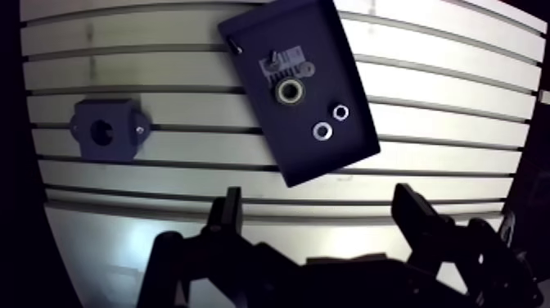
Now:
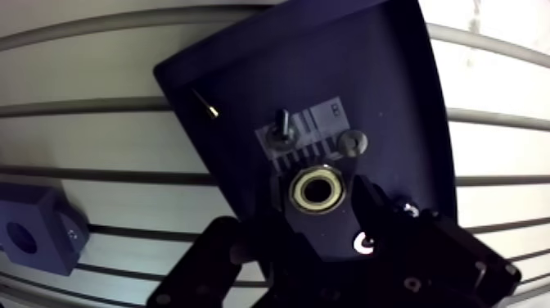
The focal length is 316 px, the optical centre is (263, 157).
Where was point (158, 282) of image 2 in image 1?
[190, 169]
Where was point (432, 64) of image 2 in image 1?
[341, 26]
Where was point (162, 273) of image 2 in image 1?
[195, 160]
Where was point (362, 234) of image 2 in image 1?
[318, 125]
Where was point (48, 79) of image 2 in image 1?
[146, 32]
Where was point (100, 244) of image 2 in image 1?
[156, 140]
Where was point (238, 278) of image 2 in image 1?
[243, 162]
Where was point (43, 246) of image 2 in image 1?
[119, 136]
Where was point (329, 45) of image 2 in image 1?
[294, 21]
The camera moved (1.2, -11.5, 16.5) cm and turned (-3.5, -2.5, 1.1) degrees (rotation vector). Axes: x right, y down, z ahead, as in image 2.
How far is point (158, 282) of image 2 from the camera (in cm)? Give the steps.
In image 1: (190, 169)
Lens distortion: too large to triangulate
Depth by eye ≈ 24.5 cm
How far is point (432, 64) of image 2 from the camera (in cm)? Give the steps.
In image 1: (341, 26)
Lens distortion: too large to triangulate
Depth by eye ≈ 13.2 cm
